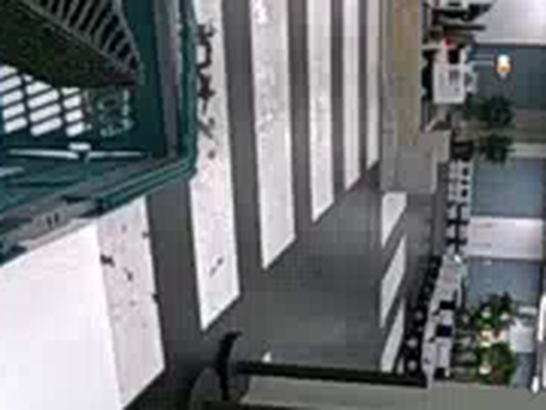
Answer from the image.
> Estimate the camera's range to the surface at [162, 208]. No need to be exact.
237cm
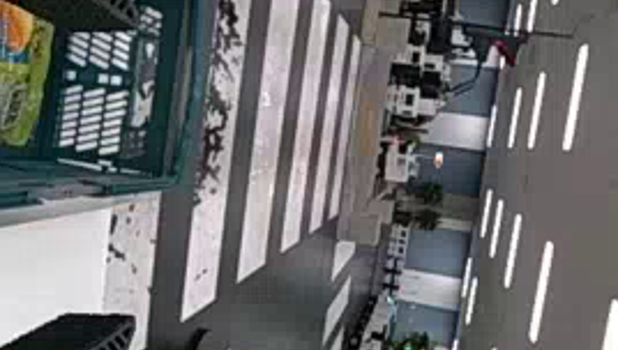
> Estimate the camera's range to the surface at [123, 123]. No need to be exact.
51cm
